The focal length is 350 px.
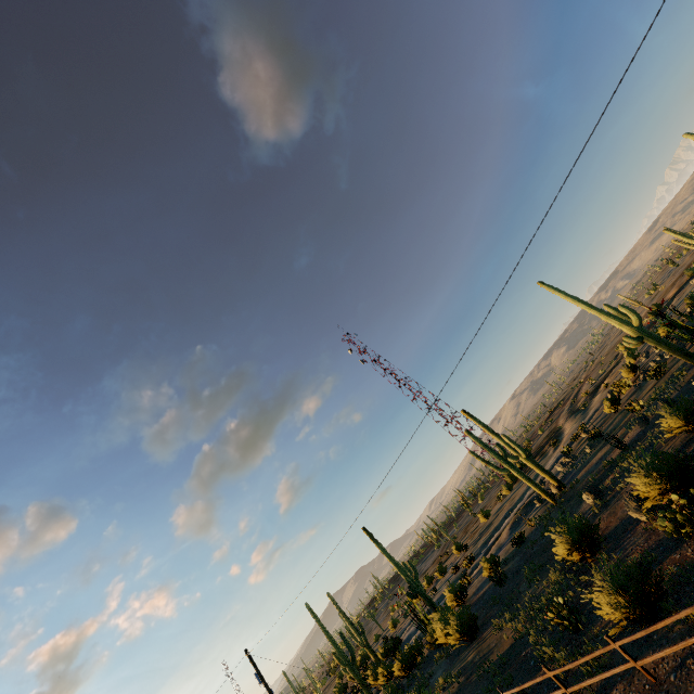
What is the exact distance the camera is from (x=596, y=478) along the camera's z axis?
75.5 feet

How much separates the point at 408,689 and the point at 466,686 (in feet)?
36.5

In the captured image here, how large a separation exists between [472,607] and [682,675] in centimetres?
2192

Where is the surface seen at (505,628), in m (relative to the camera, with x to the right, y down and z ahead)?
(7.98, 14.14, 17.44)

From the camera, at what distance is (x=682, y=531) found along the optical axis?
1086 centimetres

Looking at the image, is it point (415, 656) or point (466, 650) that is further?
point (415, 656)

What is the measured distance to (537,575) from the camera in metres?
19.0

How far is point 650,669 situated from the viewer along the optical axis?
7.87 meters

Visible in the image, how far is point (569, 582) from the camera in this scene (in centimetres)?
1509

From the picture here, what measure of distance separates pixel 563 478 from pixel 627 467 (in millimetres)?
13342

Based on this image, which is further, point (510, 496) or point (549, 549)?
point (510, 496)

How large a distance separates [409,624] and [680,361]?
4828cm

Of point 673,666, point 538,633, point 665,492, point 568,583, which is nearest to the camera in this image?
point 673,666

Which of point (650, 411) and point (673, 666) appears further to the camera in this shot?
point (650, 411)

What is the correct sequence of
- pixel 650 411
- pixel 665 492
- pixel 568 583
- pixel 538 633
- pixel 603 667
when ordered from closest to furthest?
pixel 603 667, pixel 665 492, pixel 538 633, pixel 568 583, pixel 650 411

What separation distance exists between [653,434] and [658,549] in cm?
1164

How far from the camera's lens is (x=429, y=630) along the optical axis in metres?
25.4

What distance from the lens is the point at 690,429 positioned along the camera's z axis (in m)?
15.5

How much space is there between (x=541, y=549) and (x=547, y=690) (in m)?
13.0

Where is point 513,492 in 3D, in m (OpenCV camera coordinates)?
(29.65, 25.98, 61.81)

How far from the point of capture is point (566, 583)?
15016 mm

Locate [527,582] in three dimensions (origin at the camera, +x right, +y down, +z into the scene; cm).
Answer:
(1015, 1325, 1950)

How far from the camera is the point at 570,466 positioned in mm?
30828
